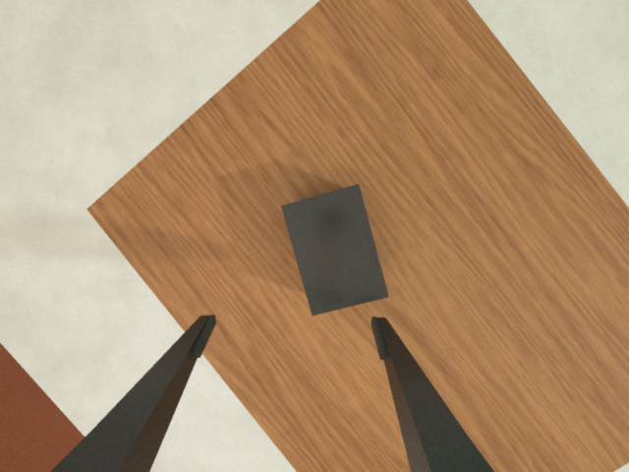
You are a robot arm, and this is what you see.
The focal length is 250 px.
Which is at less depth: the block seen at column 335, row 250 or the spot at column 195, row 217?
The block seen at column 335, row 250
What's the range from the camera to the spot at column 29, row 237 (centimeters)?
20.8cm
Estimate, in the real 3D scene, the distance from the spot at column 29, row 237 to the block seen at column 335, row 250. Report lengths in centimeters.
25.5cm
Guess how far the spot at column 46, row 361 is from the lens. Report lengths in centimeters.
21.4cm
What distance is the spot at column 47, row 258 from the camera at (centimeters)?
20.8cm
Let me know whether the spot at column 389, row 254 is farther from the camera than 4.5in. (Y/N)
Y
